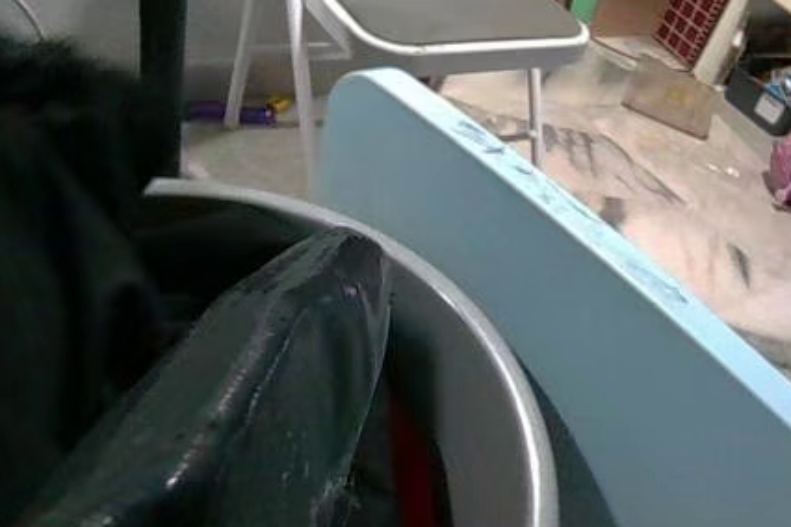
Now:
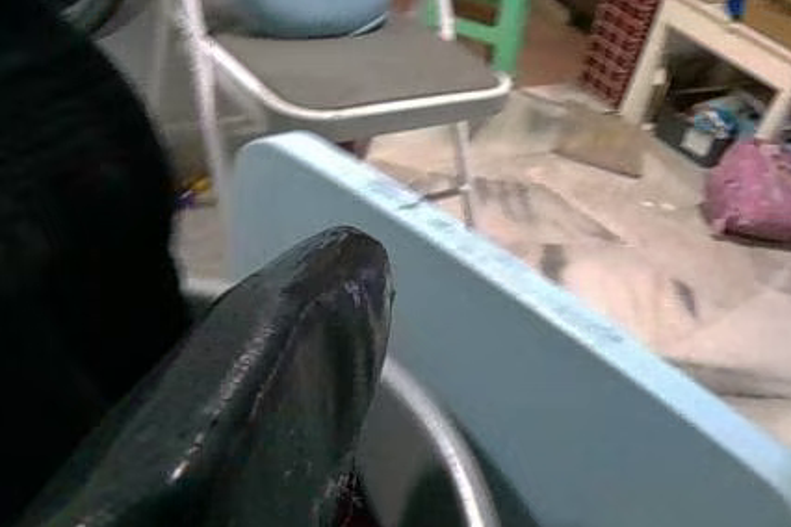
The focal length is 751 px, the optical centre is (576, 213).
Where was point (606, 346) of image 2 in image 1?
[672, 306]
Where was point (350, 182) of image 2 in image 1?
[438, 122]
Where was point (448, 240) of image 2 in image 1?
[529, 188]
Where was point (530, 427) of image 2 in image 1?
[590, 374]
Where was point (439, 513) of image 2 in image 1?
[499, 442]
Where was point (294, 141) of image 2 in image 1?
[387, 77]
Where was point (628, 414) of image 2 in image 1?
[687, 373]
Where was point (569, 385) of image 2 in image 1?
[632, 338]
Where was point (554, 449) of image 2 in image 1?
[611, 397]
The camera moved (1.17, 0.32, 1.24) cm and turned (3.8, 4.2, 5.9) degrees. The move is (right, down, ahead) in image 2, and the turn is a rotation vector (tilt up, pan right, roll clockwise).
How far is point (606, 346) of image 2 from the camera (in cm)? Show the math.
In image 1: (672, 306)
Lens distortion: small
Without the rotation = (672, 306) rotated by (-3.8, -4.2, -5.9) degrees = (629, 349)
Disparity in x = 629 - 606 = 23 px
Pixels from centre = 629 - 576 = 53 px
Depth = (focal length * move right - pixels from centre * move ahead) / disparity = (751 * 1.17 - 53 * 1.24) / 23 = (878.67 - 65.72) / 23 = 812.95 / 23 = 35.3 cm
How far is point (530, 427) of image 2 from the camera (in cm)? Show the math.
In image 1: (590, 374)
Lens distortion: small
Without the rotation = (590, 374) rotated by (-3.8, -4.2, -5.9) degrees = (554, 427)
Disparity in x = 554 - 530 = 24 px
Pixels from centre = 554 - 576 = -22 px
Depth = (focal length * move right - pixels from centre * move ahead) / disparity = (751 * 1.17 - (-22) * 1.24) / 24 = (878.67 - (-27.28)) / 24 = 905.95 / 24 = 37.7 cm
